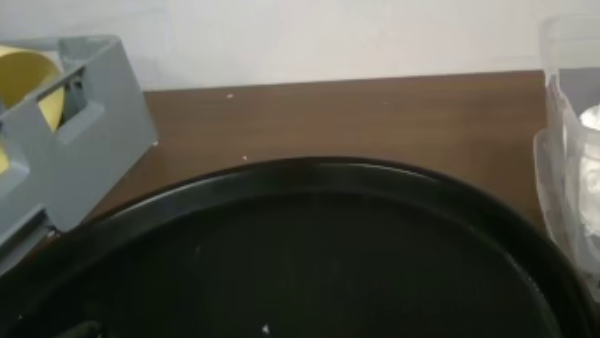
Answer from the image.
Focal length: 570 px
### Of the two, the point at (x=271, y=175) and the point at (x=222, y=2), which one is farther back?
The point at (x=222, y=2)

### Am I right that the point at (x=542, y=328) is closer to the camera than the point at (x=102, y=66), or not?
Yes

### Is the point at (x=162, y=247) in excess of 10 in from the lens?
Yes

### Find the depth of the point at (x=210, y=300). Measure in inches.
14.3 in

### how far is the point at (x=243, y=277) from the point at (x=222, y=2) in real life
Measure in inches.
13.7 in

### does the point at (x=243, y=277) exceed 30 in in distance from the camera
No

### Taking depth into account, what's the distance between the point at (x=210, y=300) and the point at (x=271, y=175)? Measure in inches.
4.8 in

